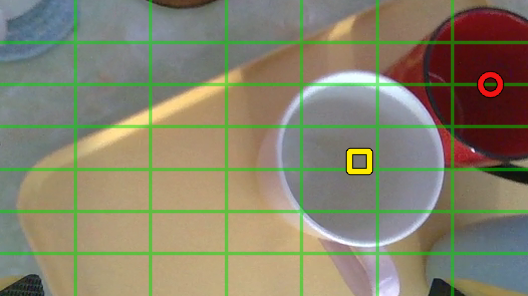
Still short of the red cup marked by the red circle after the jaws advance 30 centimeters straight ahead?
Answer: No.
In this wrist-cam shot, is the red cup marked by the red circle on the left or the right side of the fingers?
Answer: Right.
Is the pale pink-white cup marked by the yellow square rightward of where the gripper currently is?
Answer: Yes.
